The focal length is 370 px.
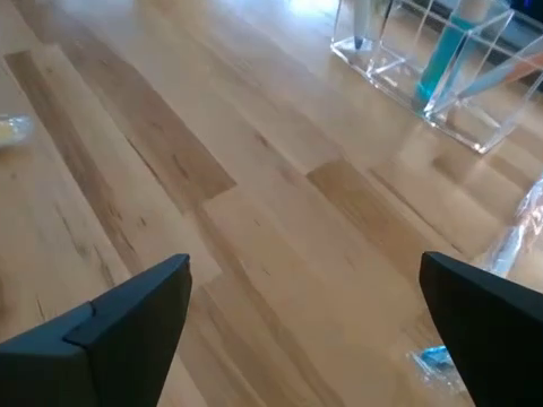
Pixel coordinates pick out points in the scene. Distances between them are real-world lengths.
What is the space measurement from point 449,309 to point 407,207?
0.562 ft

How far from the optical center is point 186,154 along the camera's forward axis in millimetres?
265

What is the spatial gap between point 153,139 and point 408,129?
20.6 centimetres

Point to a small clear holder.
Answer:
(421,75)

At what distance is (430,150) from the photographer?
289 millimetres

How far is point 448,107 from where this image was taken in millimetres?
315

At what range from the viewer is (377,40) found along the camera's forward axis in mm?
359

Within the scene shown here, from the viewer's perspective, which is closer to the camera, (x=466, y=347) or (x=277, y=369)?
(x=466, y=347)

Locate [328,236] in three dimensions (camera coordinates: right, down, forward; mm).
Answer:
(37, 21, 233)

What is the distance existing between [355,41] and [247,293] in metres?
0.281

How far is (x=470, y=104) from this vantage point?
1.062ft

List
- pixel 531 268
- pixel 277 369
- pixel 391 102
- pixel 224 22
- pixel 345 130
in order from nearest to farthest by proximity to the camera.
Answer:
pixel 277 369
pixel 531 268
pixel 345 130
pixel 391 102
pixel 224 22

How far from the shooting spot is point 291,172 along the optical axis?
0.863 ft

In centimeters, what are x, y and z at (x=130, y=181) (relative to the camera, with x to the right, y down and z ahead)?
(-9.5, -1.5, 24.7)

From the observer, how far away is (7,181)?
0.238 metres

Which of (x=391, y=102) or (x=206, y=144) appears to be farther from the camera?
(x=391, y=102)

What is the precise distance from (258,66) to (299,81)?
0.042m

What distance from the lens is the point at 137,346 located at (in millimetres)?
74
